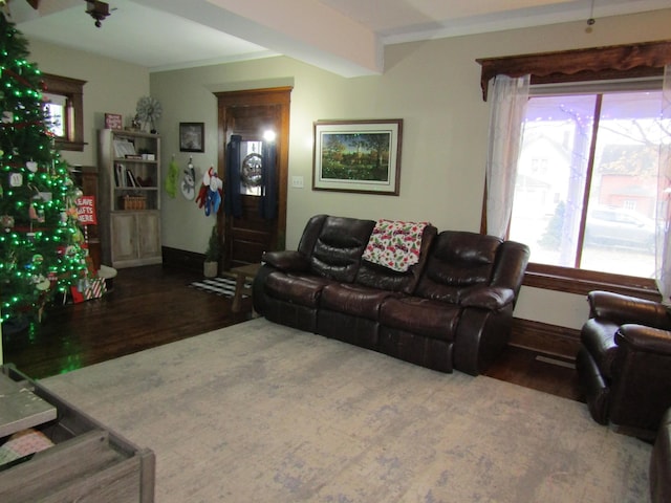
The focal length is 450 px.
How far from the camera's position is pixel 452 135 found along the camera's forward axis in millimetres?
4086

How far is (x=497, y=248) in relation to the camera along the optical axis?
144 inches

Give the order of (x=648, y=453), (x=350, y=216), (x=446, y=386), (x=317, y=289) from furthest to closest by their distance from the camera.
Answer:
(x=350, y=216), (x=317, y=289), (x=446, y=386), (x=648, y=453)

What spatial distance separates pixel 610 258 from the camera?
3.58 metres

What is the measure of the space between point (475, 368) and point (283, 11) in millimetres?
2888

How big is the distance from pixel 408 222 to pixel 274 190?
1862mm

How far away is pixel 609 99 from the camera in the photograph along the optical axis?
3.47 m

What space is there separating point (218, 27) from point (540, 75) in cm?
252

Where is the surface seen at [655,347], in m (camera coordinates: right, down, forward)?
(1.64, 0.49, 2.29)

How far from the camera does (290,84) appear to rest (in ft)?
16.5

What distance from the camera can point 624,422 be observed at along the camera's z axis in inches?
96.4

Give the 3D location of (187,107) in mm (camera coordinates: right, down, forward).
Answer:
(-2019, -1962, 6082)

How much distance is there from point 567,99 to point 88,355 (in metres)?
4.20

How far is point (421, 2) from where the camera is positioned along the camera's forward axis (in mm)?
3438

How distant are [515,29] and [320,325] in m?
2.95

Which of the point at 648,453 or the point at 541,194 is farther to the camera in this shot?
the point at 541,194

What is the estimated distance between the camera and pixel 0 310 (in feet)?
10.6

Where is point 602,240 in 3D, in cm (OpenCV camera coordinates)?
(215, -9, 361)

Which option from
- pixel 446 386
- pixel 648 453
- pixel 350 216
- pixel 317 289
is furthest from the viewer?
pixel 350 216

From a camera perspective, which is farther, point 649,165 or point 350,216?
point 350,216

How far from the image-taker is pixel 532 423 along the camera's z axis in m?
2.58

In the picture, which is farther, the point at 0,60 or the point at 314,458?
the point at 0,60

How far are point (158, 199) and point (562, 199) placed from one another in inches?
207
